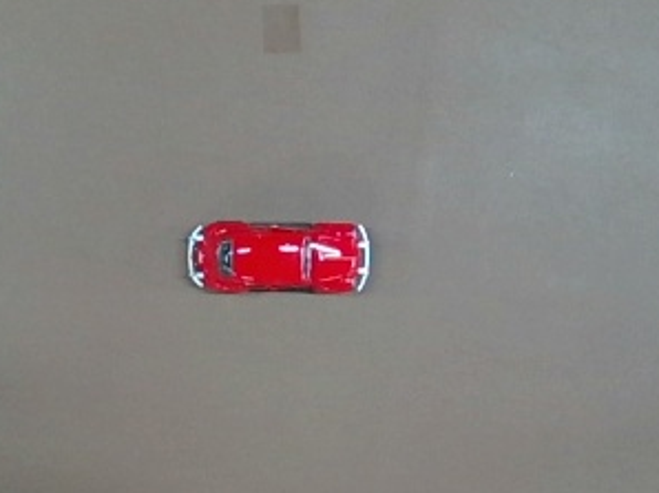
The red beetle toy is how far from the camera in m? The red beetle toy appears at a camera distance of 0.54 m.
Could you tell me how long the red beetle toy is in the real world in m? The true length of the red beetle toy, not its pixel size, is 0.12 m.
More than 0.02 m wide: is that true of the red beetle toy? Yes.
